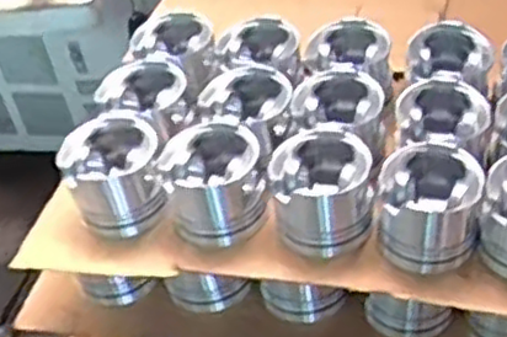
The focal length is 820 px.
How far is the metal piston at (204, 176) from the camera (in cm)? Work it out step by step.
Opposite edges: (211, 121), (211, 247)
Real span ~ 14.6 cm
Apparent span = 247 - 121 = 126 px
Distance = focal length * real span / apparent span = 820 * 14.6 / 126 = 95.0 cm
